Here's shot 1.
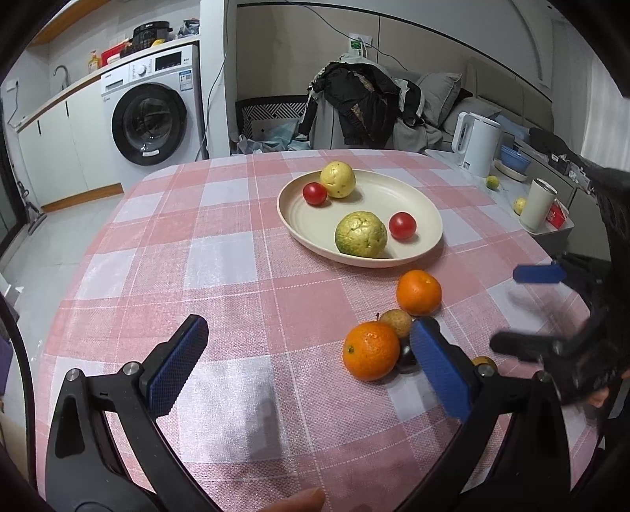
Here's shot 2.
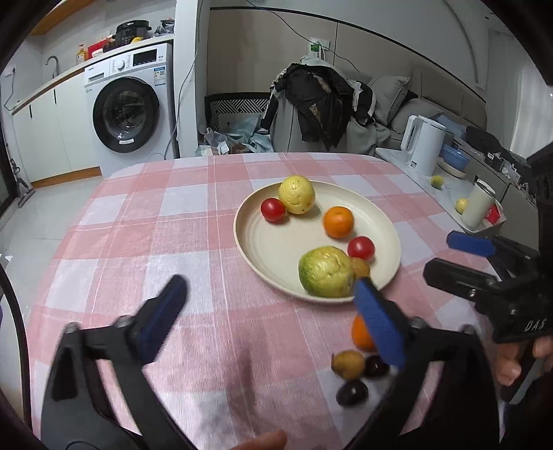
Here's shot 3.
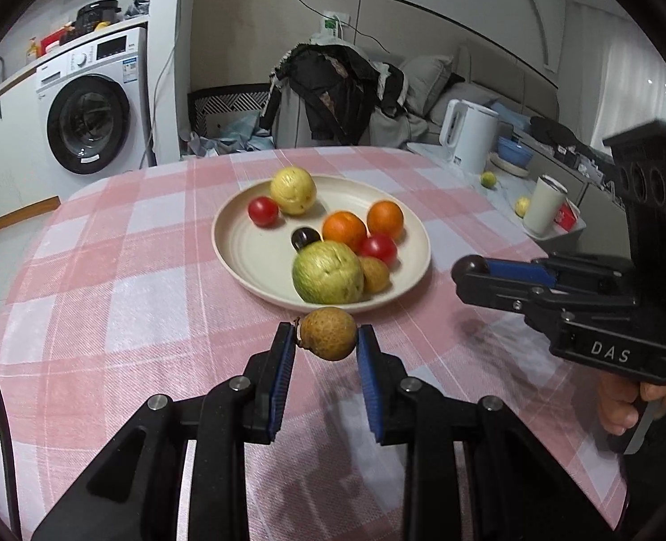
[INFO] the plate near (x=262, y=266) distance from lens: 22.4 centimetres.
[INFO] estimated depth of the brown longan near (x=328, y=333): 11.1 centimetres.
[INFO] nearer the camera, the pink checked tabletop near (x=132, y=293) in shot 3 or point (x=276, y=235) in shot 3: The pink checked tabletop near (x=132, y=293) in shot 3.
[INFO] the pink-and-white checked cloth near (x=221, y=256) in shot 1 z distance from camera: 23.9 centimetres.
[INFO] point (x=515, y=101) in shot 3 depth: 186.7 centimetres.
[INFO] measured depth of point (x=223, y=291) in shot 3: 20.3 centimetres.
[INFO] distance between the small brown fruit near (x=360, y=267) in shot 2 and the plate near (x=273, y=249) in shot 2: 9.5 centimetres.
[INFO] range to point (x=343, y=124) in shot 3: 93.1 centimetres.
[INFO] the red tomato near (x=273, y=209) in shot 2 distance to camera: 25.6 centimetres.
